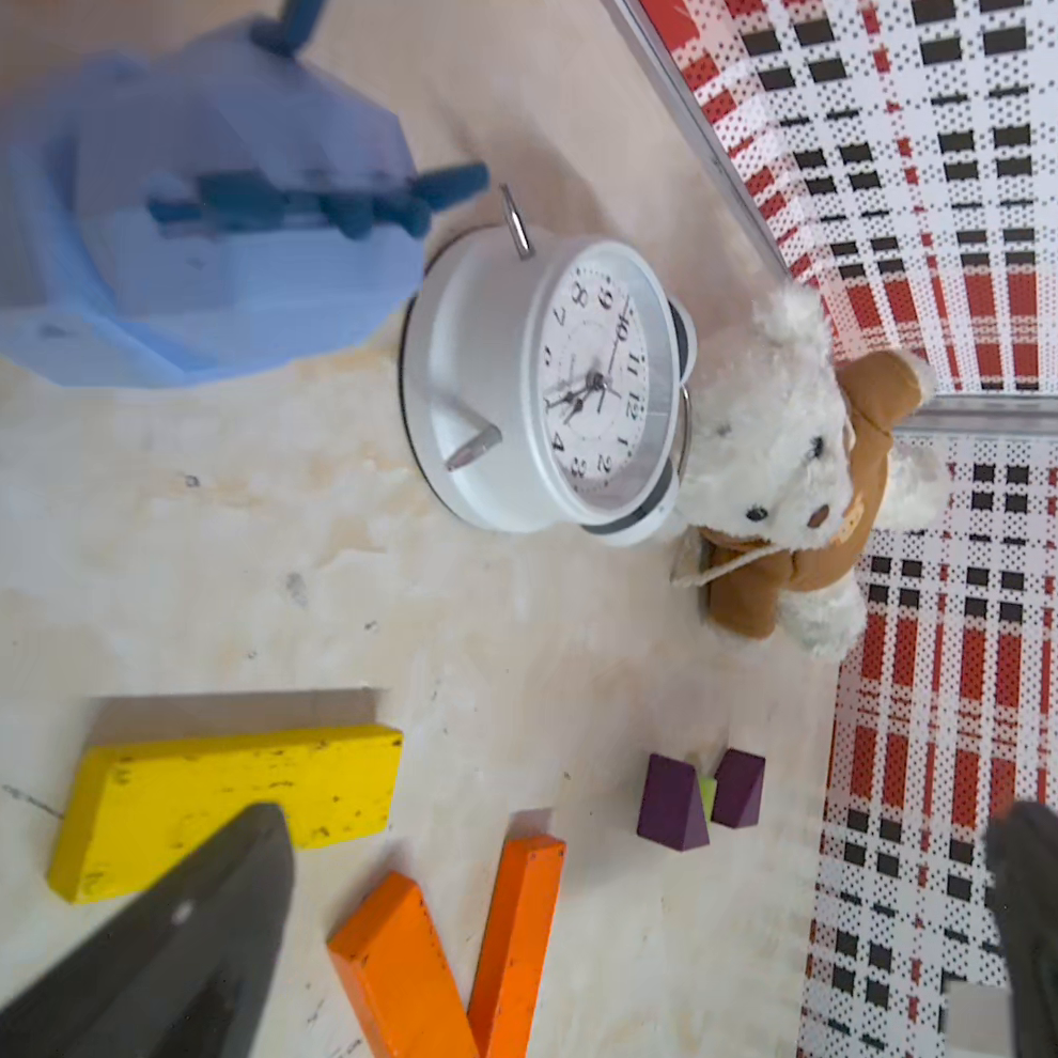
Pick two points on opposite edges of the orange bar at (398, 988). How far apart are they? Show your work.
Actual size ≈ 3.5 cm
Edges: (353, 1006), (450, 969)
Size in pixels = √((450 - 353)² + (1006 - 969)²) = 104 px
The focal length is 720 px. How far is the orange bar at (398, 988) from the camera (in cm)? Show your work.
Depth = focal length × actual size / size in pixels = 720 × 3.5 / 104 = 24.2 cm
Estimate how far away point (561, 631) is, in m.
0.337
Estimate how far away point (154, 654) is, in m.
0.185
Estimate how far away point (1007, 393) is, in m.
0.787
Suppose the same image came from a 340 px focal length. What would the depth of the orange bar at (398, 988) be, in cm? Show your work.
Depth = focal length × actual size / size in pixels = 340 × 3.5 / 104 = 11.4 cm
